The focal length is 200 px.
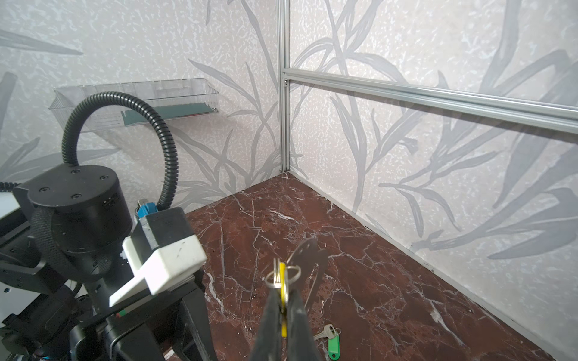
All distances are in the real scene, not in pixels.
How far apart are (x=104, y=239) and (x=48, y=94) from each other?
566mm

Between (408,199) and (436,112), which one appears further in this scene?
(408,199)

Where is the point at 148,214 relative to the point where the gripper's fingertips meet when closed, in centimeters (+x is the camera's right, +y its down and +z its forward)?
(-8.7, -3.0, 4.1)

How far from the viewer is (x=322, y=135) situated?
75.8 cm

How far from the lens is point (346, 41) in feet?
1.868

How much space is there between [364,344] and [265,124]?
732 millimetres

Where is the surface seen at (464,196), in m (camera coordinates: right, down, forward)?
(0.414, 0.031, 0.459)

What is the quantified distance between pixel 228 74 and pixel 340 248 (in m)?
0.639

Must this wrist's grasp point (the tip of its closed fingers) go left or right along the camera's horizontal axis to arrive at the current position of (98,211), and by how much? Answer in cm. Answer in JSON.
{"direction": "left", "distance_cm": 14.1}

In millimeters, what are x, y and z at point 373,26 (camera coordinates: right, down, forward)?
(227, -360, 501)

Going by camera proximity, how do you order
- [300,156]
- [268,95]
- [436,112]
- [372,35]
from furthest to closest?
[300,156] > [268,95] > [372,35] > [436,112]

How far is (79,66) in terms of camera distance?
1.609ft

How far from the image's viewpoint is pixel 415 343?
15.92 inches

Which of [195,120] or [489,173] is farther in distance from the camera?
[195,120]

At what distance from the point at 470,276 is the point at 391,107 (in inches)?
17.02

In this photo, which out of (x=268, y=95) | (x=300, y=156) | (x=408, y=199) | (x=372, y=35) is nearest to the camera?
(x=372, y=35)

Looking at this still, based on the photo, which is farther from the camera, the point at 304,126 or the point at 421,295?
the point at 304,126

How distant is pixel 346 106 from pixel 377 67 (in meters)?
0.132

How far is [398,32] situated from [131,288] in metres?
0.628

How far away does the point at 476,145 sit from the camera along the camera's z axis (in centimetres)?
41.5

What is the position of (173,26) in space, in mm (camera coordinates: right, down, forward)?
(-297, -401, 561)

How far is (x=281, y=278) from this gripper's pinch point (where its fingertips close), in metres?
0.008

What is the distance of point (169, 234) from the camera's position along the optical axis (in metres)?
0.136

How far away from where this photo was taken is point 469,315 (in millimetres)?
443

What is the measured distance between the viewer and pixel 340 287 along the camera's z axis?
50.0 cm

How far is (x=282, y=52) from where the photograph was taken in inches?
29.63

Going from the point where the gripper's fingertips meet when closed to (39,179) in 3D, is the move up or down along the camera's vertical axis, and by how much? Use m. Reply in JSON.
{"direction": "up", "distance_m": 0.053}
